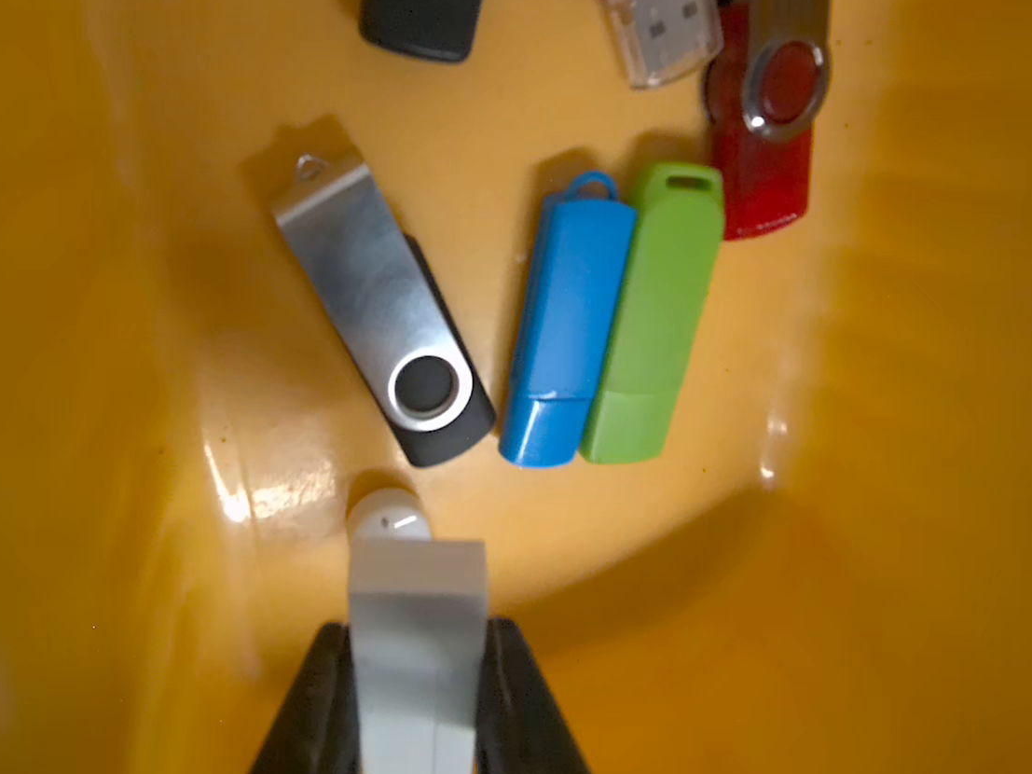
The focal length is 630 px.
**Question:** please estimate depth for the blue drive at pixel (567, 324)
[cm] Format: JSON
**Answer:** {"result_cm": 12.0}

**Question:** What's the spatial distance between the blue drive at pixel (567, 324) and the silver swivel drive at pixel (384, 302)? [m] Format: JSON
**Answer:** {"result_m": 0.036}

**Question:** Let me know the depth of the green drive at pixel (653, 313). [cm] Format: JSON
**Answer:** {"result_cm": 12.2}

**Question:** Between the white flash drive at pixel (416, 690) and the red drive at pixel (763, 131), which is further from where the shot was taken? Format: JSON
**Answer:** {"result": "red drive"}

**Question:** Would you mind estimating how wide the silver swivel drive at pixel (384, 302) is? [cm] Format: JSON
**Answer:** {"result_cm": 1.9}

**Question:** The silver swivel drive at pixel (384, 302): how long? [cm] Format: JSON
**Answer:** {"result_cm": 6.0}

